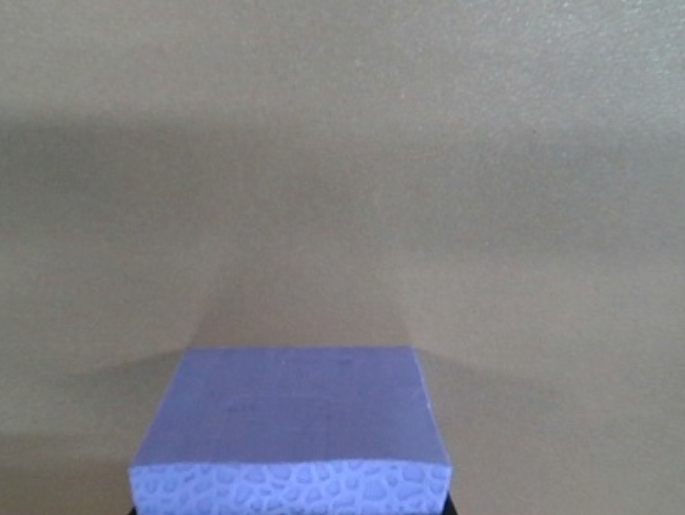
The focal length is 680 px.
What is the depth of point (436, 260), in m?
0.17
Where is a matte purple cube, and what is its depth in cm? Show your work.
Position in the image: (290, 475)
Edges: (138, 510), (443, 506)
Size in the image = sqrt((443 - 138)^2 + (510 - 506)^2) = 305 px
Physical size ≈ 5.5 cm
Depth = focal length * physical size / size in the image = 680 * 5.5 / 305 = 12.3 cm
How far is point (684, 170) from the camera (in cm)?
16.9
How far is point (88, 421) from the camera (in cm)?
18.1
